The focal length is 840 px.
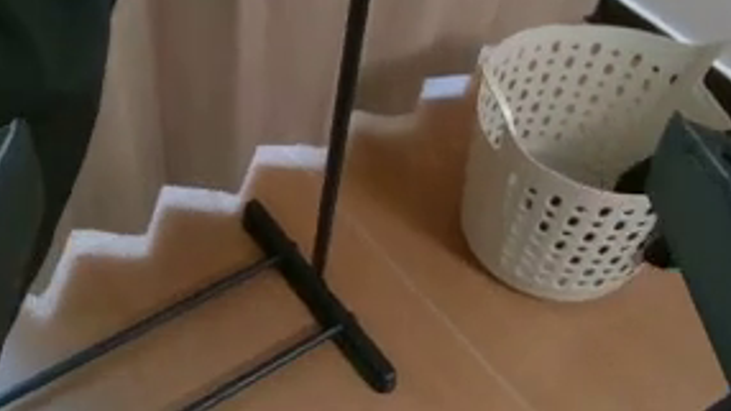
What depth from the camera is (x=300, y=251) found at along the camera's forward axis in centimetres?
145.6

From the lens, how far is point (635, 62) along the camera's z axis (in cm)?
146.2

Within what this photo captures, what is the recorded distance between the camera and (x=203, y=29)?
1.076 metres

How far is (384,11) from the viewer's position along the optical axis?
4.266ft

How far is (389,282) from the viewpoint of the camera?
4.743 feet

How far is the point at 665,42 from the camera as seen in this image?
141.9 centimetres

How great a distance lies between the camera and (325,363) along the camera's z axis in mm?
1326

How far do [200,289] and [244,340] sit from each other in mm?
120

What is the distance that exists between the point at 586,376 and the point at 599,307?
0.142 metres

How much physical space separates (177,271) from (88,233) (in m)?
0.177

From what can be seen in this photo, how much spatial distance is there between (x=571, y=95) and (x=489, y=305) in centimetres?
40.7

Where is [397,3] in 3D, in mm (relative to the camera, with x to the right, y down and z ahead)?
(44, -308, 1277)

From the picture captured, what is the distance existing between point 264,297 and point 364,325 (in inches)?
6.71

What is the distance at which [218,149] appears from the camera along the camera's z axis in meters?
1.250

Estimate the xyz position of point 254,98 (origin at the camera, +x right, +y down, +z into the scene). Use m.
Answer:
(-0.166, -0.157, 1.214)

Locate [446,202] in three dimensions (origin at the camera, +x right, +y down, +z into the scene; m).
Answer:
(0.144, -0.005, 1.590)

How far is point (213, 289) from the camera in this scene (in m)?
1.364

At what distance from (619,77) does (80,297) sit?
98.7cm
